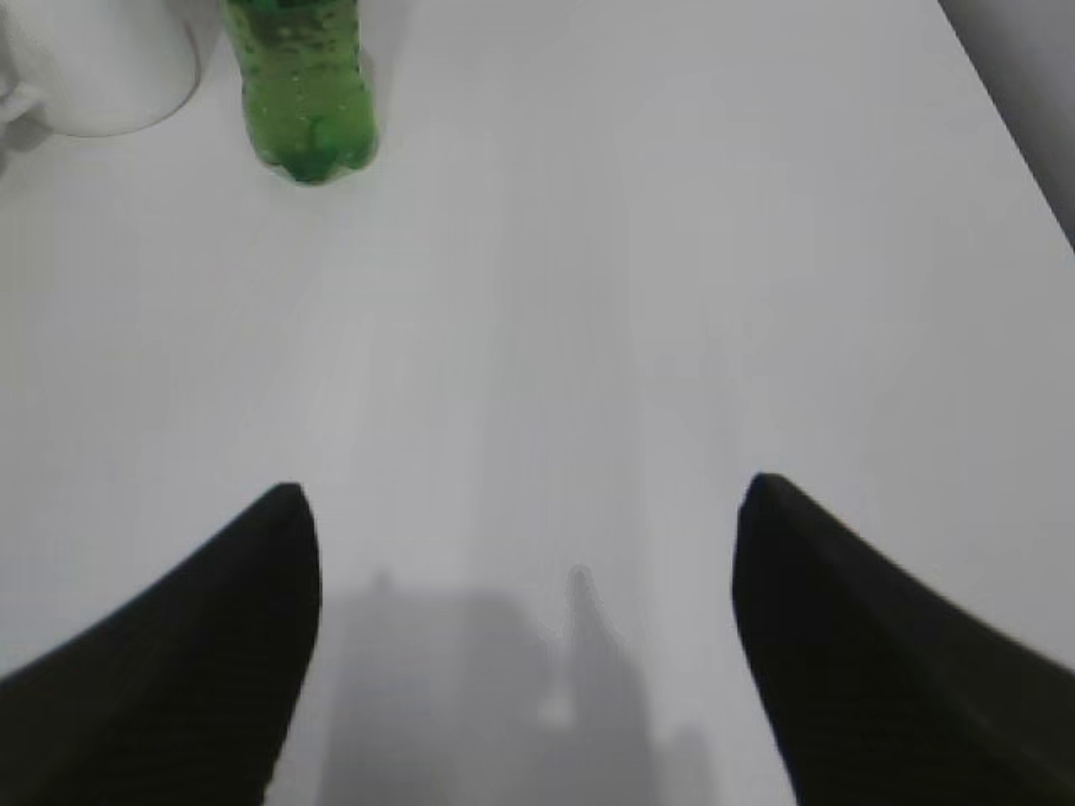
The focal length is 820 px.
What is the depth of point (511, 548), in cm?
26.5
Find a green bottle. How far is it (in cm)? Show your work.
Pixel: (308, 99)
Opposite edges: (244, 96), (363, 76)
Span in pixels = sqrt((363 - 244)^2 + (96 - 76)^2) = 121 px
Physical span: about 4.4 cm
Depth = focal length * physical span / span in pixels = 820 * 4.4 / 121 = 29.8 cm
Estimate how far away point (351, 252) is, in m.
0.329
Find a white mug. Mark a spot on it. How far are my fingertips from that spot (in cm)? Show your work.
Where the fingertips would meet: pixel (533, 545), depth: about 12.1 cm
White mug: pixel (103, 66), depth: about 32.6 cm
Forward = object depth - fingertip depth = 32.6 - 12.1 = 20.5 cm
Right of the fingertips: about -17.0 cm
Down from the fingertips: about -14.5 cm
Straight-line distance = sqrt(forward^2 + right^2 + down^2) = sqrt(20.5^2 + (-17.0)^2 + (-14.5)^2) = 30.3 cm
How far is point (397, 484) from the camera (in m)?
0.275
